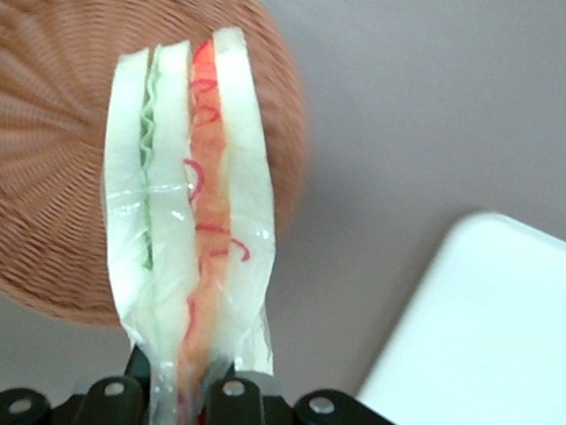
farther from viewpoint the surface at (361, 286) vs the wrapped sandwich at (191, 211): The surface at (361, 286).
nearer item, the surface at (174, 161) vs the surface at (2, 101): The surface at (174, 161).
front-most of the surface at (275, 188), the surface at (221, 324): The surface at (221, 324).
